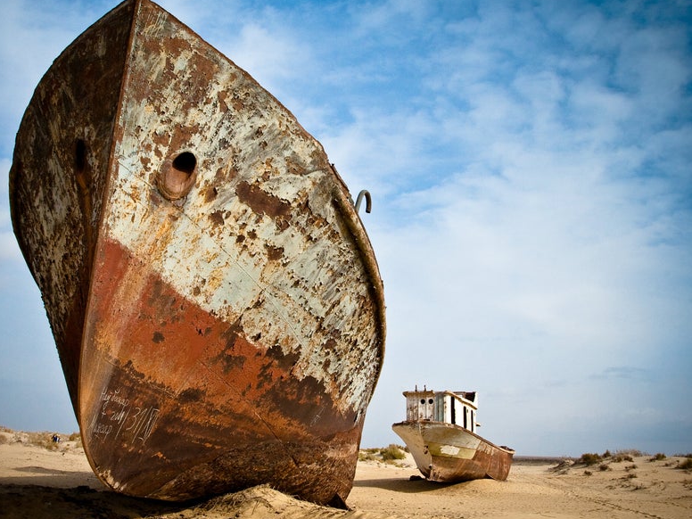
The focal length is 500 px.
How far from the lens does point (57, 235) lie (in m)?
3.71

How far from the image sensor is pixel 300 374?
13.9 ft

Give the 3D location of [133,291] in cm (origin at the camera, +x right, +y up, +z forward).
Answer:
(-139, -21, 319)

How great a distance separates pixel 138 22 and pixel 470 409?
12146mm

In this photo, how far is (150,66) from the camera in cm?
318

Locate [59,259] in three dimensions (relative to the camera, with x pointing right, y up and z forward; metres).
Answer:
(-2.19, 0.00, 3.70)

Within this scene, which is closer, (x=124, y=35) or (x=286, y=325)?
(x=124, y=35)

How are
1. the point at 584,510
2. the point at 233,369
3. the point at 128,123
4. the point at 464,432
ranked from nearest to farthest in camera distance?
1. the point at 128,123
2. the point at 233,369
3. the point at 584,510
4. the point at 464,432

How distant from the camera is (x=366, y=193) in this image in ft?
16.6

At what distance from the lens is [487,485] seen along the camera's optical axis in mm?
10570

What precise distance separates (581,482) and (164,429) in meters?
13.0

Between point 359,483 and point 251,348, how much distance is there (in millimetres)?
8208

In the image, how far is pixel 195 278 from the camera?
3442 mm

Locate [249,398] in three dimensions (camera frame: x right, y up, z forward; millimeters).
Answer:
(-764, -1088, 3879)

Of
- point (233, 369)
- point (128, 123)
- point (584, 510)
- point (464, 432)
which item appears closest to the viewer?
point (128, 123)

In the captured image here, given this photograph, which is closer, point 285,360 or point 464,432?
point 285,360

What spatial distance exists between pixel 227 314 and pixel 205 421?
0.82 m

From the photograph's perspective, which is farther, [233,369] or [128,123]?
[233,369]

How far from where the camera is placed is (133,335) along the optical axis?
10.5 feet

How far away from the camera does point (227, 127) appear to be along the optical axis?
349 cm

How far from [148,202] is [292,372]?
1.83 meters

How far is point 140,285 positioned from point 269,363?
1.23m

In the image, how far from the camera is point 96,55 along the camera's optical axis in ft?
10.7
